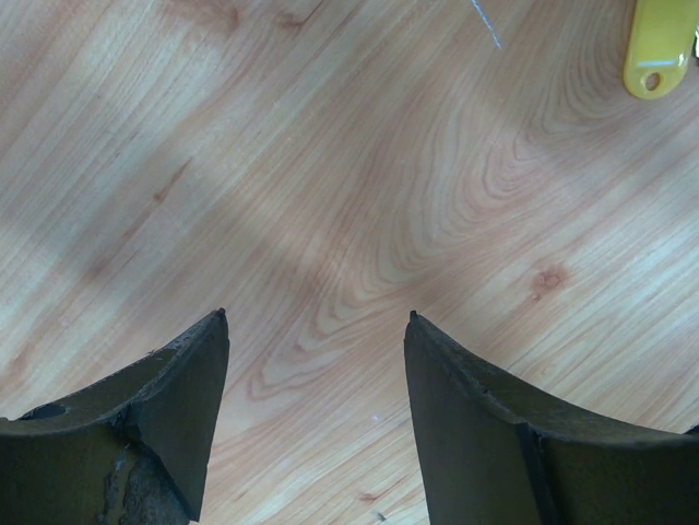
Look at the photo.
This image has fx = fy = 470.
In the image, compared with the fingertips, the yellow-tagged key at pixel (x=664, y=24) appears higher.
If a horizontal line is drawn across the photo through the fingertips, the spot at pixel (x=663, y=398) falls below it.
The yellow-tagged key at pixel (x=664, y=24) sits 15.7 centimetres from the gripper's fingertips.
